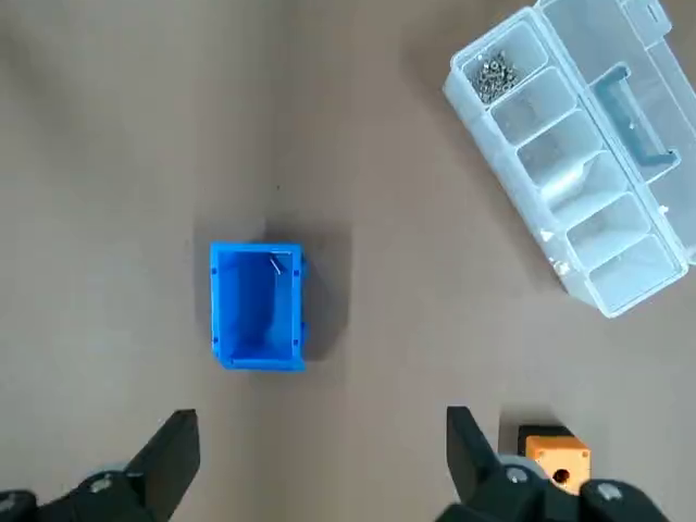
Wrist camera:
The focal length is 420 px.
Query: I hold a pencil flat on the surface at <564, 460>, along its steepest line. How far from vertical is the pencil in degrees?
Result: 90 degrees
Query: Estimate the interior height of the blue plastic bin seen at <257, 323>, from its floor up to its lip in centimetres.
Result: 7.5 cm
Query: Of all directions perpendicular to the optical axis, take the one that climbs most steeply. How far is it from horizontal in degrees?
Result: 6 degrees
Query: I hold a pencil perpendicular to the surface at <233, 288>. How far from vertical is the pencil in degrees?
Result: 83 degrees
